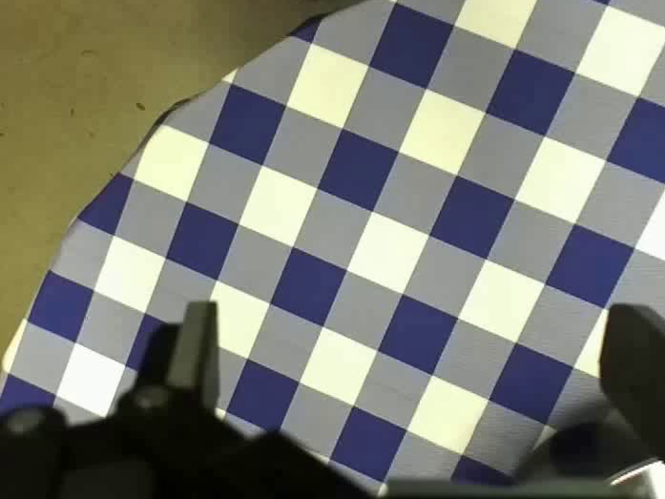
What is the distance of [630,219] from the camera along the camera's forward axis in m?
0.469

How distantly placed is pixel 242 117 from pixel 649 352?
1.231ft

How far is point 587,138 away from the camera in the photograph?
18.33 inches

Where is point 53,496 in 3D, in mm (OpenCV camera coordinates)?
(-38, 34, 93)

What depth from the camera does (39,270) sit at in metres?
1.323

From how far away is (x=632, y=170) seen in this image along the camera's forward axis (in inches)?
18.33

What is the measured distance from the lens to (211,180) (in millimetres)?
488

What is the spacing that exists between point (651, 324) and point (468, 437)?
1.209 feet

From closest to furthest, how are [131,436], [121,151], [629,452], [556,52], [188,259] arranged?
[131,436]
[629,452]
[556,52]
[188,259]
[121,151]

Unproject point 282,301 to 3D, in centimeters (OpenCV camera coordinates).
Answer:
(-3.6, 3.7, 49.5)

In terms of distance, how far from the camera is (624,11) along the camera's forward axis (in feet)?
1.495

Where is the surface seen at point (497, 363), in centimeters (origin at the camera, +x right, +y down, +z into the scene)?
(11.1, 7.7, 48.7)

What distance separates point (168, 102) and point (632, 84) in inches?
37.83

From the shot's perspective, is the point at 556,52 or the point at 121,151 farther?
the point at 121,151

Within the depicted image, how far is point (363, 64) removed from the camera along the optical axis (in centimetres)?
47.1

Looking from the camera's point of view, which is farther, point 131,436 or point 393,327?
point 393,327

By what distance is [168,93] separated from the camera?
1267 mm

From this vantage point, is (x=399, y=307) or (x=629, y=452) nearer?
(x=629, y=452)

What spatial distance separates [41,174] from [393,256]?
1.027 m

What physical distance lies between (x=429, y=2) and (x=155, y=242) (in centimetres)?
24.9

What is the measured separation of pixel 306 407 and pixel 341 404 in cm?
2.5

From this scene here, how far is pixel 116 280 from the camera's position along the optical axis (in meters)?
0.503

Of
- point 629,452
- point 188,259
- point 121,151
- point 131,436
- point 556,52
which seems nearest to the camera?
point 131,436
